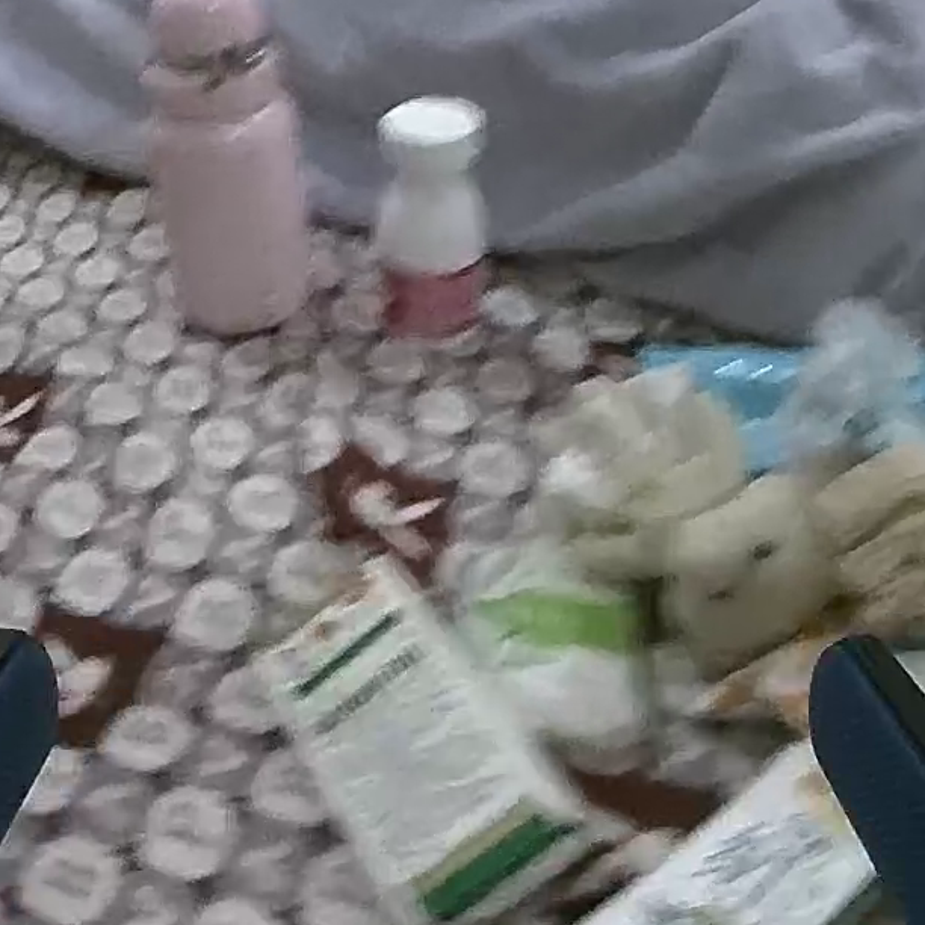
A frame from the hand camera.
1. Relative to the pink bottle located at <227, 148>, tell me if the small white pill bottle located at <431, 216> is right or left in the image.
right
2. Robot gripper fingers open to 9.7 cm: is the small white pill bottle located at <431, 216> too wide to fit between them?
no
3. With the pink bottle located at <227, 148> as reference, answer right or left: where is the green-and-white carton located at <431, 753> in the image?
right
